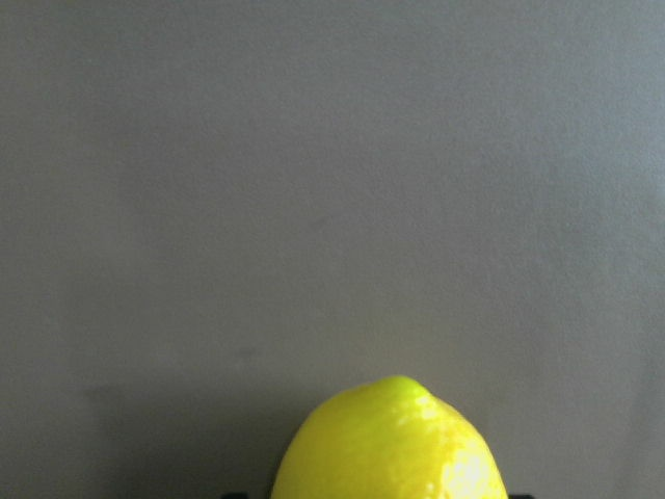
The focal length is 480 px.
Question: What is the true 3D distance from point (176, 290) to point (610, 80)?
Answer: Close to 157 mm.

Question: What is the depth value of point (281, 413)?
Answer: About 163 mm.

Question: Are the camera and point (596, 367) separated by more than 90 mm? Write 1 for yes and 0 for no.
Answer: 1

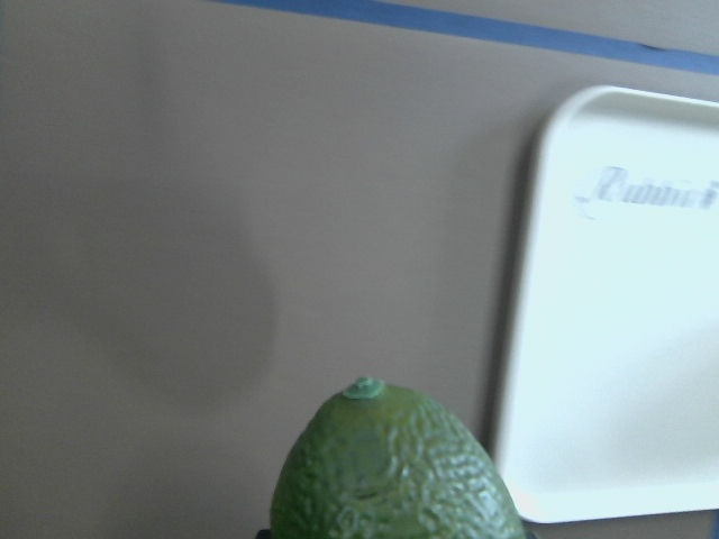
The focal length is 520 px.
Question: What is the true 3D distance from point (526, 241) to point (512, 210)?
Answer: Close to 17 mm.

Question: What is the depth value of point (454, 117)?
Answer: About 247 mm.

Question: Are the camera and point (512, 210) separated by more than 490 mm? Write 1 for yes and 0 for no.
Answer: 0

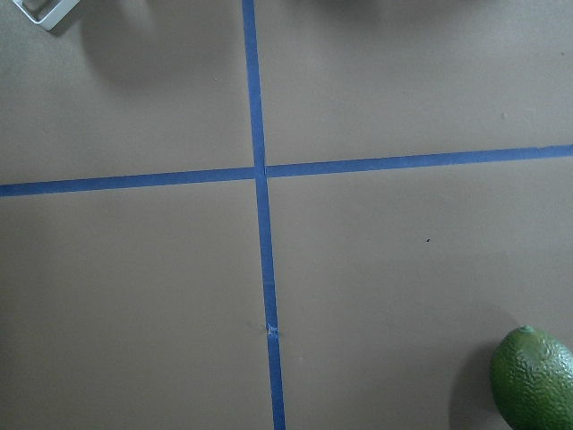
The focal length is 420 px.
Question: What is the true 3D distance from point (326, 29) to point (31, 126)?
Answer: Close to 255 mm.

Question: What is the depth value of point (31, 126)?
Answer: About 341 mm.

Question: Are the camera and point (339, 273) separated by more than 700 mm? Write 1 for yes and 0 for no.
Answer: 0

